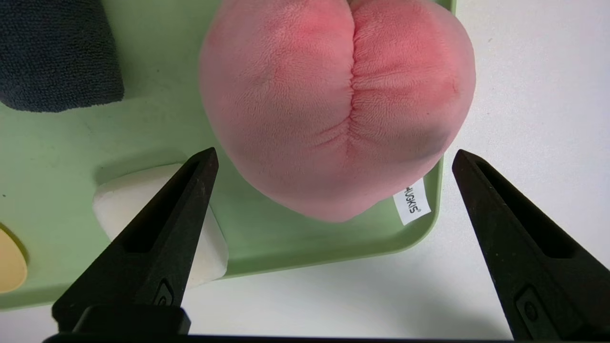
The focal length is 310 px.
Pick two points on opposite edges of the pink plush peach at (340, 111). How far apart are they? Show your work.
Real size ≈ 11.0 cm
Opposite edges: (206, 111), (468, 111)
Size in the image = 468 − 206 = 262 px
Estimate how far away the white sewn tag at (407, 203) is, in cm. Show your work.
Real size ≈ 2.3 cm
Opposite edges: (397, 208), (426, 196)
Size in the image = √((426 − 397)² + (208 − 196)²) = 31 px
Distance from the camera = focal length × real size / size in the image = 310 × 2.3 / 31 = 23.0 cm
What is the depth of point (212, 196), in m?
0.22
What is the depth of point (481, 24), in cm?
18.6
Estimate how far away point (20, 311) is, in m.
0.24
